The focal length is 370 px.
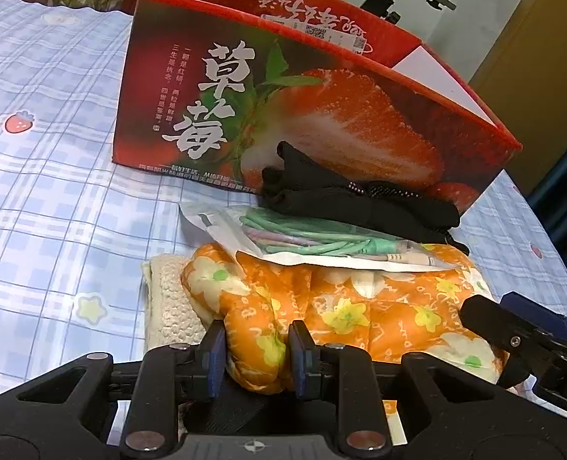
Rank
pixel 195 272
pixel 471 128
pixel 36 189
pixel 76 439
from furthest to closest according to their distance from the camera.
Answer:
1. pixel 471 128
2. pixel 36 189
3. pixel 195 272
4. pixel 76 439

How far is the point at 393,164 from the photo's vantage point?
0.27 meters

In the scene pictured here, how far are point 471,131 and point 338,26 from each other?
22.7 centimetres

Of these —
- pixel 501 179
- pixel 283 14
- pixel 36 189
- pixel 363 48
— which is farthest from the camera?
pixel 501 179

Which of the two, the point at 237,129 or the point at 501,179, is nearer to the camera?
the point at 237,129

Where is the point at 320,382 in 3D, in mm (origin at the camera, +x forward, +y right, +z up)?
(97, 10, -42)

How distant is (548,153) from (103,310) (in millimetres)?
961

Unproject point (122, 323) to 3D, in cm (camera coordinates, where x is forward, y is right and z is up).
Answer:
(17.6, -8.2, -4.8)

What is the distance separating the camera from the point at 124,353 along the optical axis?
6.53 inches

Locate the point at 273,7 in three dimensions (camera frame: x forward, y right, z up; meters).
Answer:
(0.367, -0.007, 0.248)

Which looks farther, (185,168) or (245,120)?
(185,168)

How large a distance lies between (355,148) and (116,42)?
1.040 ft

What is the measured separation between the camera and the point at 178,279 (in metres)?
0.18

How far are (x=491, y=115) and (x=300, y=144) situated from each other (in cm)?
19.6

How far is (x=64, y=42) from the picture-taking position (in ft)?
1.11

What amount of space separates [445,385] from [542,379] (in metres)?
0.11

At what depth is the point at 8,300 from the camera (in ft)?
0.51

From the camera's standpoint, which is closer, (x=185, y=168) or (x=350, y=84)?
(x=350, y=84)

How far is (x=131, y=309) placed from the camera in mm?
184

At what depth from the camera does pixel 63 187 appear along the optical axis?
215mm

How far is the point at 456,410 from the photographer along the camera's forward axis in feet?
0.21

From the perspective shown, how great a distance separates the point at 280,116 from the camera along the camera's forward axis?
231mm

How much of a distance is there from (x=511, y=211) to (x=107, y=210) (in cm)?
52.7
